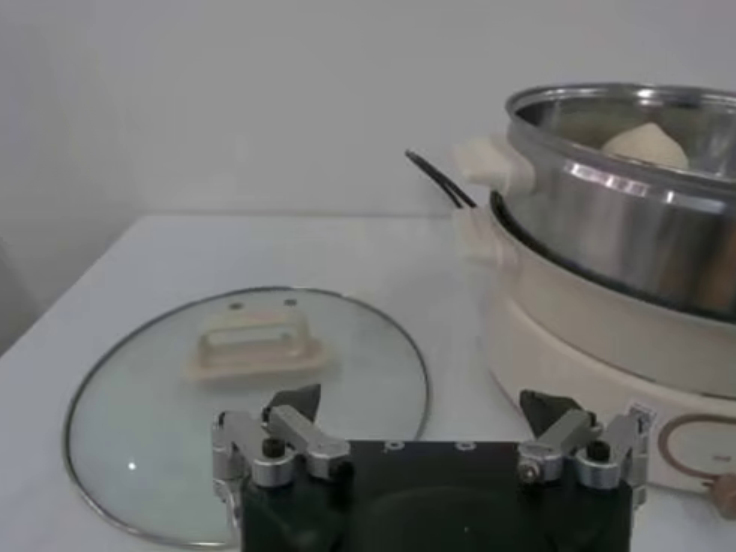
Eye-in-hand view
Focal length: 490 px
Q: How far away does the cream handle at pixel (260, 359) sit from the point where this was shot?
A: 39.4cm
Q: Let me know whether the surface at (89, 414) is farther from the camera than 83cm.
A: No
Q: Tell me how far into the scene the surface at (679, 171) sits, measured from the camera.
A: 22.8cm
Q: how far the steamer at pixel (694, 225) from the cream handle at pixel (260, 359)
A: 30.7cm
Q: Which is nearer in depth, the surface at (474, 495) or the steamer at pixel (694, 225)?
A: The surface at (474, 495)
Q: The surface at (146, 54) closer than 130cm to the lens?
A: Yes
